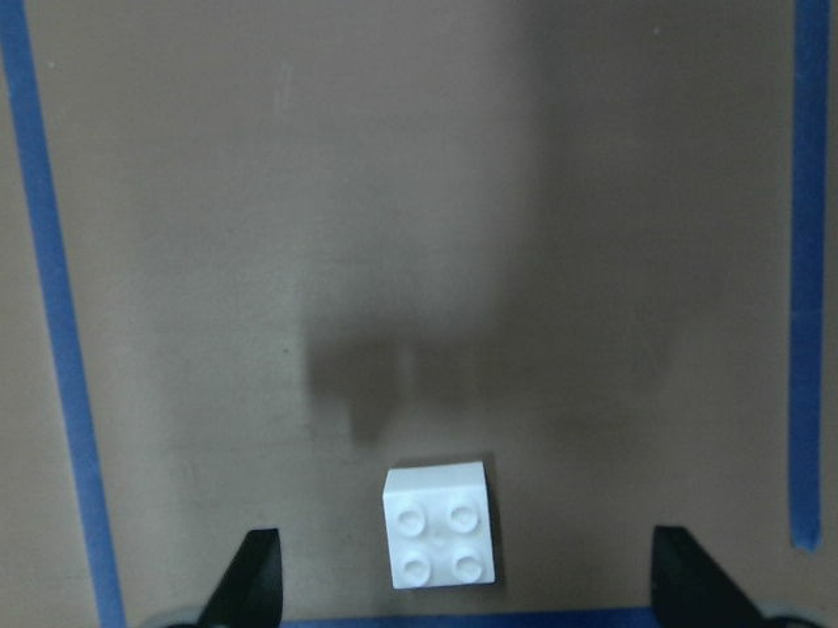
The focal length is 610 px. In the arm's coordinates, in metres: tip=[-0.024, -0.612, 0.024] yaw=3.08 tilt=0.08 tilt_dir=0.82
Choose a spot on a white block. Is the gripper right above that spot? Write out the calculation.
White block: at (435, 504)
Going straight down, the gripper lands at: (467, 496)
Offset right in the image: about -0.010 m
Offset up in the image: about -0.003 m
Image right, in the arm's axes = (cos(yaw), sin(yaw)) = (cos(3.08), sin(3.08)) = (-0.998, 0.062)
Image up, in the arm's axes = (-sin(yaw), cos(yaw)) = (-0.062, -0.998)
Move = offset right * image right + offset up * image up = -0.010 * (-0.998, 0.062) + (-0.003) * (-0.062, -0.998) = (0.010, 0.002) m
Target = tip + move = (-0.024, -0.612) + (0.010, 0.002) = (-0.014, -0.610) m
Length of the move = sqrt(0.010^2 + 0.002^2) = 0.010 m
Lined up (within 0.02 m)? 0.010 < 0.02, so yes
